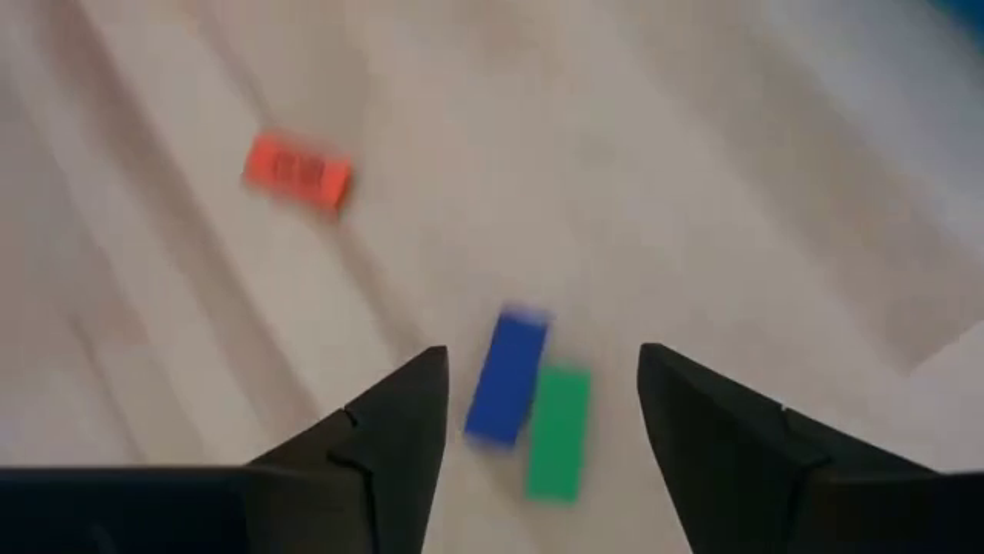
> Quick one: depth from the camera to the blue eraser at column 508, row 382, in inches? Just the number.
7
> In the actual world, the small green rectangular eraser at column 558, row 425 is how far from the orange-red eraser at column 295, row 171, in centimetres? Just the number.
15
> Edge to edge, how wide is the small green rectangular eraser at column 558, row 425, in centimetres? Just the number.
2
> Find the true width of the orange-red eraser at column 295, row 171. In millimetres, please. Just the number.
21
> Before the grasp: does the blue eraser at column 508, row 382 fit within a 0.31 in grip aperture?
no
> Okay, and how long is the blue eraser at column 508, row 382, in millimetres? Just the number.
49
